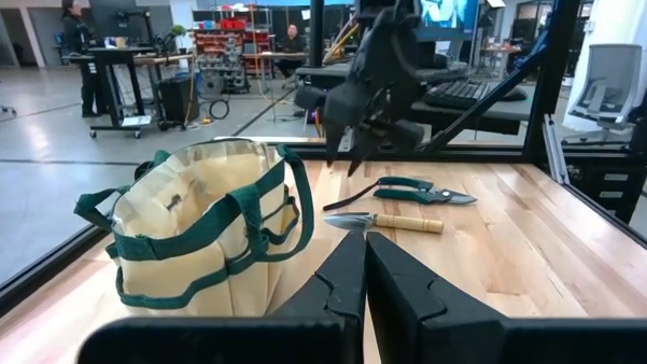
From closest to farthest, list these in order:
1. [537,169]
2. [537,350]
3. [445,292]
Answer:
1. [537,350]
2. [445,292]
3. [537,169]

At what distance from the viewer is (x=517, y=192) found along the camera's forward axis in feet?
2.001

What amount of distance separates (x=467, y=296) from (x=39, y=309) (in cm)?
46.2

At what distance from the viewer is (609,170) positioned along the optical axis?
30.16 inches

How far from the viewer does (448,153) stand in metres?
0.765

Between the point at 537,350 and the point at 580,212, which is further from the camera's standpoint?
the point at 580,212

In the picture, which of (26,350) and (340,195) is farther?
(340,195)

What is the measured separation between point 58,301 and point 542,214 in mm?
657

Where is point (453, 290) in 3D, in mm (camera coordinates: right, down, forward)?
(25, 21, 67)

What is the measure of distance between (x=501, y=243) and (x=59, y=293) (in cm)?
54.5

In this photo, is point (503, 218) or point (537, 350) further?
point (503, 218)

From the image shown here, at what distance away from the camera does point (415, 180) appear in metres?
0.632

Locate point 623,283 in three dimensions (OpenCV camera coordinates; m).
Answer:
(0.347, 0.117, 0.387)

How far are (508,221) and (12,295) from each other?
2.086ft

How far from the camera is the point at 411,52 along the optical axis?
0.389m

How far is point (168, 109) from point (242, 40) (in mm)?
1294

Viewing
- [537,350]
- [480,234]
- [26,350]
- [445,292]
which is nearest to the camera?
[537,350]

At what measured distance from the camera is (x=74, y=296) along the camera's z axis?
0.388 m

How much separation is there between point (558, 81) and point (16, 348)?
881 mm

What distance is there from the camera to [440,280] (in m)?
0.071

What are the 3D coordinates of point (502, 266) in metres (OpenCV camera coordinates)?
(0.221, 0.105, 0.422)

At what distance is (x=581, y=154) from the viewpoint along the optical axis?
2.523ft

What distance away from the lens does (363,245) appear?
3.67 inches
